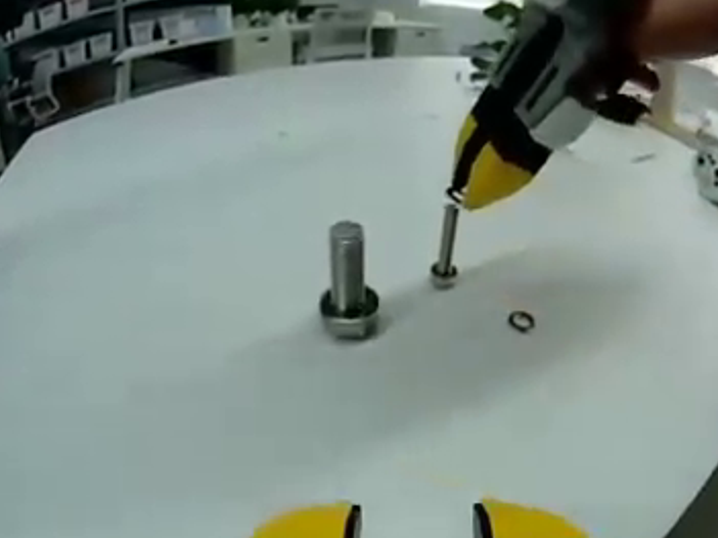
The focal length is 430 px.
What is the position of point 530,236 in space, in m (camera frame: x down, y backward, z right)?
(-0.031, -0.360, 0.150)

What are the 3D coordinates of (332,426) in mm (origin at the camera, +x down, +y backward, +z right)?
(79, -210, -15)

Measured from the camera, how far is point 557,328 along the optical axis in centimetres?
26.5

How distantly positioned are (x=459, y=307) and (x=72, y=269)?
13.08 inches

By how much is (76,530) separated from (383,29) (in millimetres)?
3266

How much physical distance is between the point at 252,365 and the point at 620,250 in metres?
0.328

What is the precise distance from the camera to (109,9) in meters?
3.420

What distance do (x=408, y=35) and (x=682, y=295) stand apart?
3.070 m

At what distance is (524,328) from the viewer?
265 millimetres

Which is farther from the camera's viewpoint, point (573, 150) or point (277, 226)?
point (573, 150)

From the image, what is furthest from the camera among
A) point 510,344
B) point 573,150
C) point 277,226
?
point 573,150

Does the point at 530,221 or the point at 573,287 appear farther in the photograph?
the point at 530,221

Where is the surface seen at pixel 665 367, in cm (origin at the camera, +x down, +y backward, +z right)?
(6.2, -23.1, 20.4)

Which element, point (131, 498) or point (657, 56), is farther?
point (131, 498)

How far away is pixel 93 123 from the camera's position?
0.769 meters

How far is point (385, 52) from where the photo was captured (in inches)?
112.75

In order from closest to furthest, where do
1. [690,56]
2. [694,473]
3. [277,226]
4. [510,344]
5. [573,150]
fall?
[690,56], [694,473], [510,344], [277,226], [573,150]

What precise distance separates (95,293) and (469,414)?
0.291 m

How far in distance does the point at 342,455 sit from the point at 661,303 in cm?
27.3

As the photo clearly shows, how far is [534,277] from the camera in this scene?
311 millimetres

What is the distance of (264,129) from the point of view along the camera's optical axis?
23.44 inches

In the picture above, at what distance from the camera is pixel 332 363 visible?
0.245m

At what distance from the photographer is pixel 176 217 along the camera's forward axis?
390mm
